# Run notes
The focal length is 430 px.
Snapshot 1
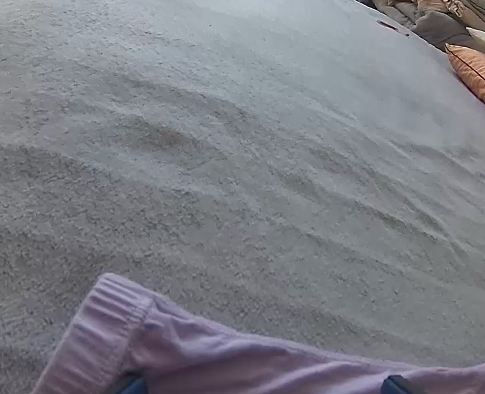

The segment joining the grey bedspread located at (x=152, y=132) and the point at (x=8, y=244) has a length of 5.2 inches.
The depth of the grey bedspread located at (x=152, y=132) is 11.2 inches.
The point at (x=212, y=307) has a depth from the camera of 7.8 inches.
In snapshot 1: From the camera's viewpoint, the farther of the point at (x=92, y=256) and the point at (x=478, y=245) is the point at (x=478, y=245).
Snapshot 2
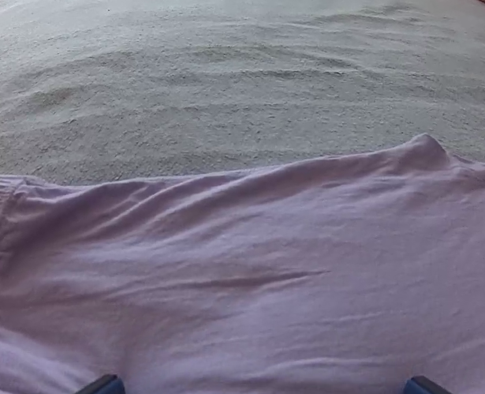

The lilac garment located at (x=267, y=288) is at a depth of 6.8 inches.
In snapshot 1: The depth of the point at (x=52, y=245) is 7.4 inches.
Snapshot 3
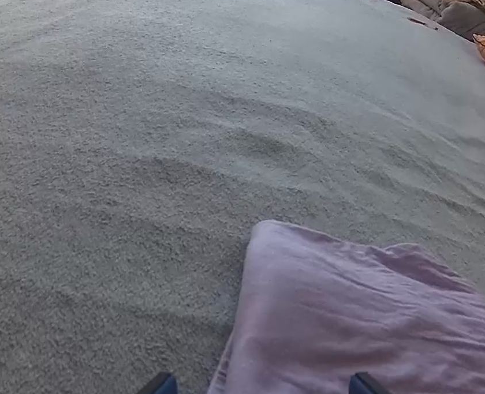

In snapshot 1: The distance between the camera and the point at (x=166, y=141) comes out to 11.1 inches.
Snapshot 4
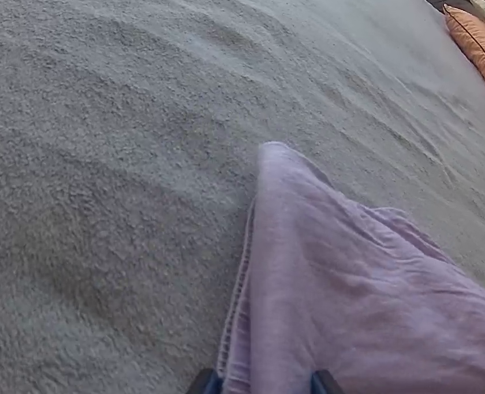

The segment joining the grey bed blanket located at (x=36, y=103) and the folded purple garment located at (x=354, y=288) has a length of 6.6 inches.
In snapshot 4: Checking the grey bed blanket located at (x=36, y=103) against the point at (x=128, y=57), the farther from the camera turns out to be the point at (x=128, y=57).
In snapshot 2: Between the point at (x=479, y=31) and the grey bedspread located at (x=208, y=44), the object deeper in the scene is the point at (x=479, y=31).
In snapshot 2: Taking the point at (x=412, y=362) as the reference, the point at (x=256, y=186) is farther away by 2.9 inches.
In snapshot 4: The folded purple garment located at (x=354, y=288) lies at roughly 6.7 inches from the camera.
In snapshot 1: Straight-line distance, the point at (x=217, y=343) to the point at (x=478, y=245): 12.2 inches.
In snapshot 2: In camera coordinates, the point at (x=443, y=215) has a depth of 8.2 inches.
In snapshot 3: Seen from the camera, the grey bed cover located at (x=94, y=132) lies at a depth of 11.9 inches.
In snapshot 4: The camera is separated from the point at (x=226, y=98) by 10.4 inches.
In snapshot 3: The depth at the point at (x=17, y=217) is 8.7 inches.
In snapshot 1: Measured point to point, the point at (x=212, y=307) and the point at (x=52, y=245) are 3.2 inches apart.
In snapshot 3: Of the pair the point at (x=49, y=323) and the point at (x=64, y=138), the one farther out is the point at (x=64, y=138).
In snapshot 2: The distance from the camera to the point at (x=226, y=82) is 13.2 inches.
